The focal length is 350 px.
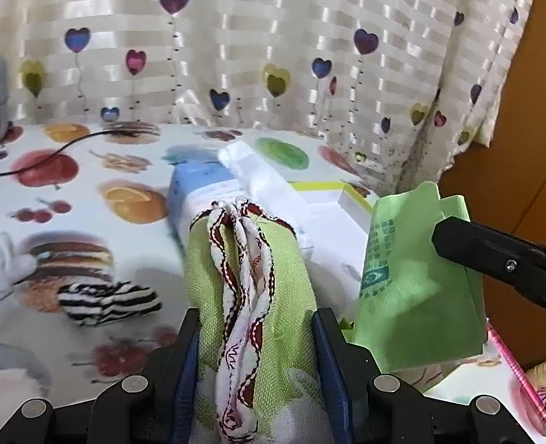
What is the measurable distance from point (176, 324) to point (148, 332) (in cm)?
2.4

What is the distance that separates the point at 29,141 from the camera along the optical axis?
1.311 ft

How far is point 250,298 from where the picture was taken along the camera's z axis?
10.3cm

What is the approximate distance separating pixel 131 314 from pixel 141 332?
0.68 inches

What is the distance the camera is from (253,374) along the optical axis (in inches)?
3.54

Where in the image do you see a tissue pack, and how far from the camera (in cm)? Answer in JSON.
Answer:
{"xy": [203, 195], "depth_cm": 29.3}

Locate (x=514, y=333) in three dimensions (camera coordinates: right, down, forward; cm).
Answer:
(75.9, 33.9, 84.3)

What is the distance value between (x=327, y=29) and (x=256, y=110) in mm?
241

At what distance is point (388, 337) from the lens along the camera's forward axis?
6.21 inches

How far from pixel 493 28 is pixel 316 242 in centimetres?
86.9

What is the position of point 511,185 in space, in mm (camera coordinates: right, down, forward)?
(721, -113, 858)

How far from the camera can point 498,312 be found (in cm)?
90.2

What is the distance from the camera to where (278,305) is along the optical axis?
0.358ft

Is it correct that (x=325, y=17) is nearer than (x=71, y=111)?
No

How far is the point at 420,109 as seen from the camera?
92.8 cm

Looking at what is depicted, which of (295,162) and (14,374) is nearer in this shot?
(14,374)

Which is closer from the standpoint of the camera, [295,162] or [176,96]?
[295,162]

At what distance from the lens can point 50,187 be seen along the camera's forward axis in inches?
13.33
